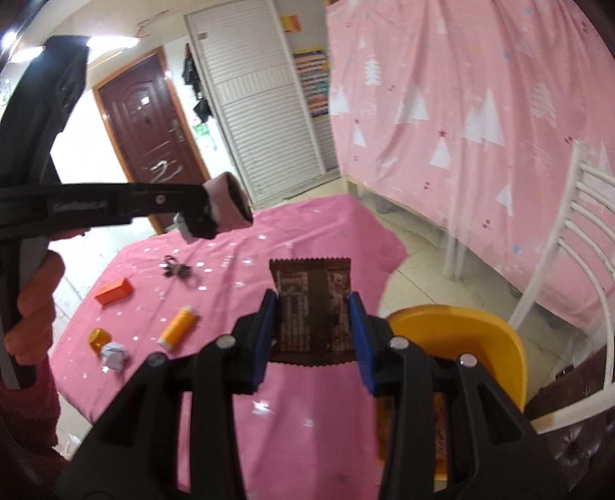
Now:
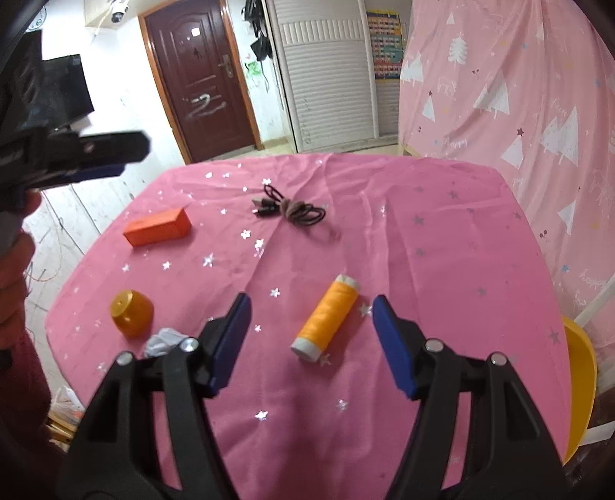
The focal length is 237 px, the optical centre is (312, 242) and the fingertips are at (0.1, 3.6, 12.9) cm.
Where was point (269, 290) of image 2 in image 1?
[161, 318]
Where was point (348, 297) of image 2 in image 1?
[186, 316]
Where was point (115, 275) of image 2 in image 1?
[92, 324]
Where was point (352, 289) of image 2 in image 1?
[189, 312]
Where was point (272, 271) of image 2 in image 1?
[164, 308]
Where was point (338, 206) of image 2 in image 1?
[206, 262]
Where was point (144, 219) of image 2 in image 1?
[106, 286]
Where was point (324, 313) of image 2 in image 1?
[172, 326]
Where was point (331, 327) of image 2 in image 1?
[175, 333]
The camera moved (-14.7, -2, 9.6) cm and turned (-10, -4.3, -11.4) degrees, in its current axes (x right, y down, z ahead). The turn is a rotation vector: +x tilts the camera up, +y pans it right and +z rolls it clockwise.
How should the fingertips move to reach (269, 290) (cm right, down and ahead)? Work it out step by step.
Match in image 1: (161, 318)
Lens distortion: too large to triangulate
Estimated depth ≈ 16.5 cm
Right of the camera = (x - centre x) × depth / focal length = (269 - 312) × 16.5 / 237 = -3.0 cm
Down from the camera = (y - centre y) × depth / focal length = (290 - 242) × 16.5 / 237 = 3.3 cm
Offset = (right, down, depth) - fingertips = (-3.0, 3.3, 16.5) - (0.1, 3.6, 12.9) = (-3.1, -0.3, 3.6) cm
Between the fingers? no
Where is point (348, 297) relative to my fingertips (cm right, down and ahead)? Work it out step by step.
Match in image 1: (186, 316)
Lens distortion: too large to triangulate
Estimated depth ≈ 14.0 cm
Right of the camera = (x - centre x) × depth / focal length = (348 - 312) × 14.0 / 237 = 2.1 cm
Down from the camera = (y - centre y) × depth / focal length = (297 - 242) × 14.0 / 237 = 3.2 cm
Offset = (right, down, depth) - fingertips = (2.1, 3.2, 14.0) - (0.1, 3.6, 12.9) = (2.0, -0.4, 1.1) cm
Between the fingers? maybe
